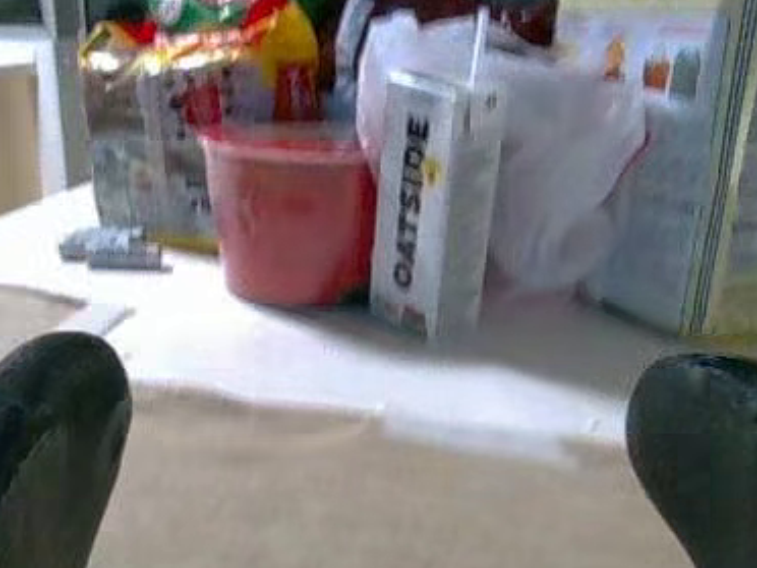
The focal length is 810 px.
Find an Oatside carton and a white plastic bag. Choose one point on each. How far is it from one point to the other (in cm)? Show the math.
Oatside carton: pixel (430, 202), depth ≈ 36.2 cm
White plastic bag: pixel (556, 155), depth ≈ 36.5 cm
Gap across the image ≈ 6.2 cm
Depth gap = 36.5 − 36.2 = 0.3 cm
Total distance = √(gap across the image² + depth gap²) = √(6.2² + 0.3²) = 6.2 cm
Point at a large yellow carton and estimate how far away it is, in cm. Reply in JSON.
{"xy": [727, 90], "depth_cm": 34.5}
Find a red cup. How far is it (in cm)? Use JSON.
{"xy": [289, 214], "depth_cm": 40.4}
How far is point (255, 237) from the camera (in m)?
0.418
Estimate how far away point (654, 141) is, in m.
0.374
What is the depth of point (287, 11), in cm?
51.5
